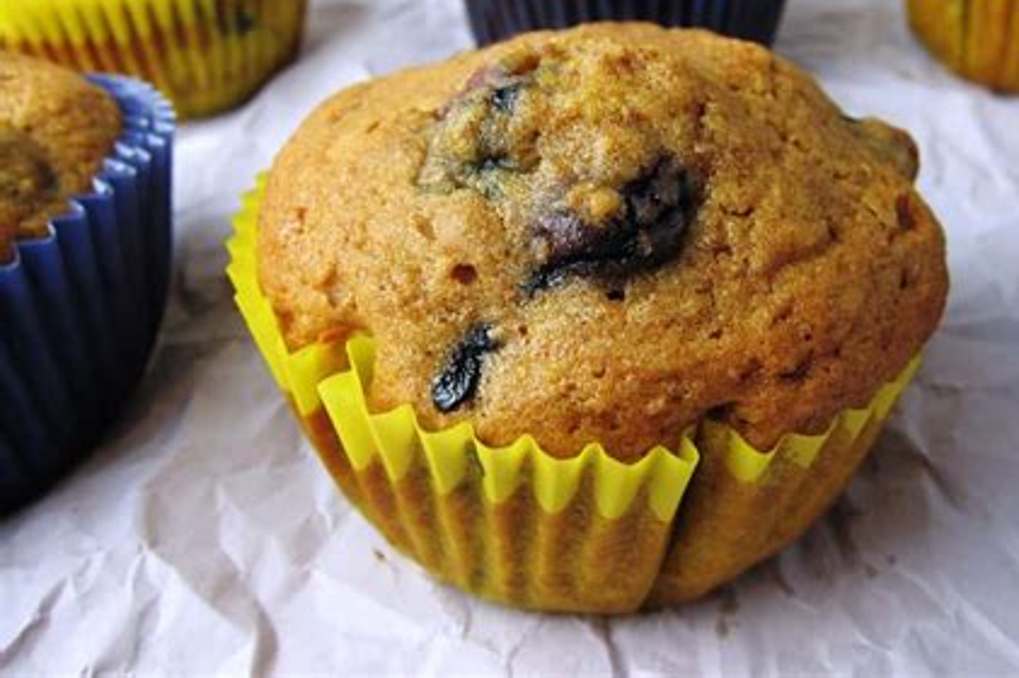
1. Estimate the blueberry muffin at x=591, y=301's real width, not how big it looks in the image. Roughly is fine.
3 inches.
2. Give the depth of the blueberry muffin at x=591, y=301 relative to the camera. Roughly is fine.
8 inches.
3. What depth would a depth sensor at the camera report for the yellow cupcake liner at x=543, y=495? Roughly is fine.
8 inches.
